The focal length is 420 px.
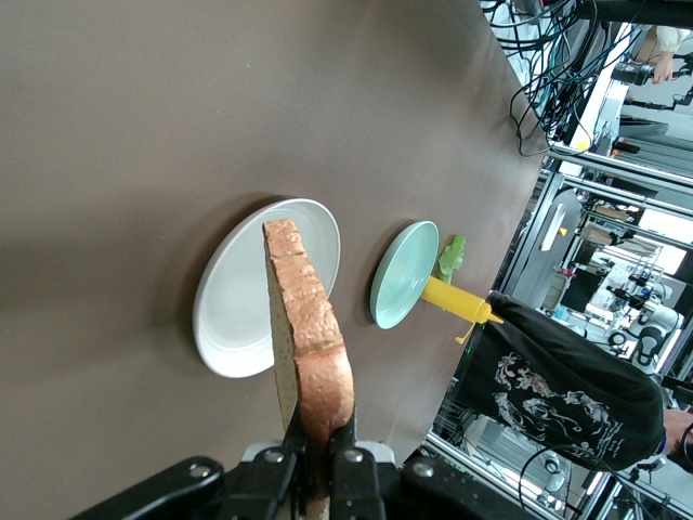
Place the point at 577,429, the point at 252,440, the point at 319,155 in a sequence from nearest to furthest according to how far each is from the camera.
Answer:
1. the point at 319,155
2. the point at 252,440
3. the point at 577,429

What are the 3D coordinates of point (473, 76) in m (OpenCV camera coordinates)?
(0.200, -0.305, 0.676)

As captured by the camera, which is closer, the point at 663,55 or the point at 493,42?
the point at 493,42

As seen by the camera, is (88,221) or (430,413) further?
(430,413)

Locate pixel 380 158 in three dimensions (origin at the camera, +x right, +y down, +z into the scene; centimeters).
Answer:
(3.9, -13.7, 54.0)

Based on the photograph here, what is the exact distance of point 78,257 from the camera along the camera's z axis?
0.279 metres

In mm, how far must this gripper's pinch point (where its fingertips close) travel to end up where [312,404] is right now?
39

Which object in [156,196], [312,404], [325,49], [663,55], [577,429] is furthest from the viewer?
[663,55]

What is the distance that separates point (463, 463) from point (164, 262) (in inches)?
61.47

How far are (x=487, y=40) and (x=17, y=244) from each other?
2.256 ft

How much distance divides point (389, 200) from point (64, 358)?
43.4 cm

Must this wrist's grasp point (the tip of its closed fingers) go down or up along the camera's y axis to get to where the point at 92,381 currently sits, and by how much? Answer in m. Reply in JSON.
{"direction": "down", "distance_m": 0.029}

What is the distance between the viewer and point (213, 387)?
44.9 centimetres

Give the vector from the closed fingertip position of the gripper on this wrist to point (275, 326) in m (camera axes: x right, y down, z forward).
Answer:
(-0.024, -0.034, 0.029)

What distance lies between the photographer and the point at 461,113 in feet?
2.277

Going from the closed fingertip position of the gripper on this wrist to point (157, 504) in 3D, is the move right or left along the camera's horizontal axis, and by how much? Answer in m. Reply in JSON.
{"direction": "left", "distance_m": 0.034}

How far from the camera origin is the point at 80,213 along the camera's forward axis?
0.268 m

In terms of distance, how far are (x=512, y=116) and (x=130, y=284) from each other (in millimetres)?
869

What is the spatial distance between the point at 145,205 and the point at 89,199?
3.9 cm

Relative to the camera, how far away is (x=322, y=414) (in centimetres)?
13.1

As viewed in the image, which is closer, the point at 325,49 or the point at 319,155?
the point at 325,49

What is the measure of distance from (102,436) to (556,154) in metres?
1.461

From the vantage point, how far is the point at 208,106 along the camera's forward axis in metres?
0.313

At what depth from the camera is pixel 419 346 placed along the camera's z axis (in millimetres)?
1044

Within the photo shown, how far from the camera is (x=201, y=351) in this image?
0.377 metres

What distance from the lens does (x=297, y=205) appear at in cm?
41.1

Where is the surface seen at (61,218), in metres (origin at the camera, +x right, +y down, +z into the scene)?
(-0.181, -0.029, 0.260)
